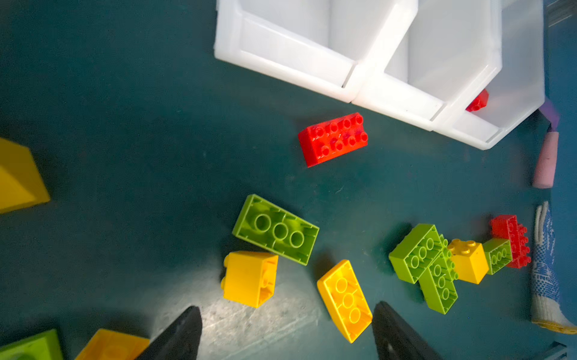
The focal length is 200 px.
* **object length the green brick near (267, 226):** 6.7 centimetres.
* **the small yellow lego near (471, 266) to the green brick near (267, 226) straight line:** 27.3 centimetres.
* **the small yellow lego near (471, 266) width estimate:** 3.8 centimetres.
* **closest to lens, the green brick near (267, 226) or the small yellow lego near (471, 266):** The green brick.
